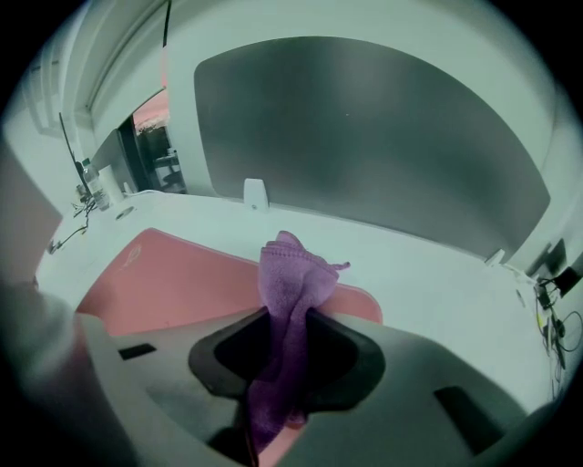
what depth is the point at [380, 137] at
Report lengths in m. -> Depth: 0.12 metres.
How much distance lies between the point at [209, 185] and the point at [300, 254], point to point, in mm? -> They're about 638 millimetres apart.
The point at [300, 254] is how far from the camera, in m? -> 0.10 metres.
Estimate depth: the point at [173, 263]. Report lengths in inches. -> Roughly 6 inches from the viewpoint.
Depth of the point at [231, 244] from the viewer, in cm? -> That's 18 centimetres.
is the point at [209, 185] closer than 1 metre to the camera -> yes
